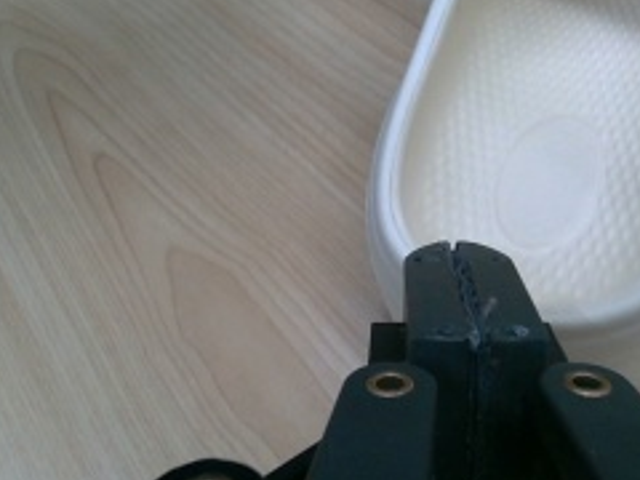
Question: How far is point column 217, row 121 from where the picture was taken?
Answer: Approx. 225 mm

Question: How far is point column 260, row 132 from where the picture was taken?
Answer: Approx. 217 mm

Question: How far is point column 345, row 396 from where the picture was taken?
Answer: Approx. 70 mm

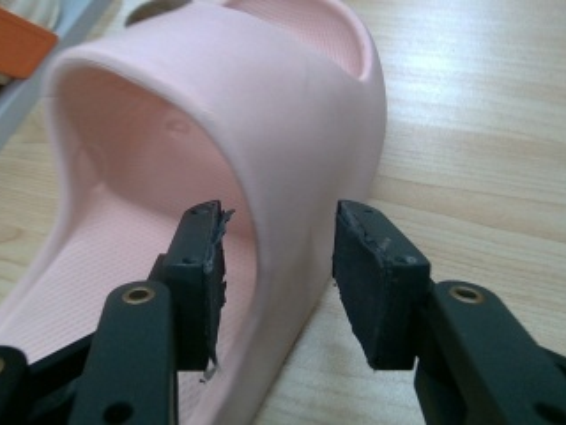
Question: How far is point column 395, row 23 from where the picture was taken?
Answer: Approx. 225 mm

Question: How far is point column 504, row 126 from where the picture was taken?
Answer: Approx. 184 mm

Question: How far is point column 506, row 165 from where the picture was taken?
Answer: Approx. 173 mm

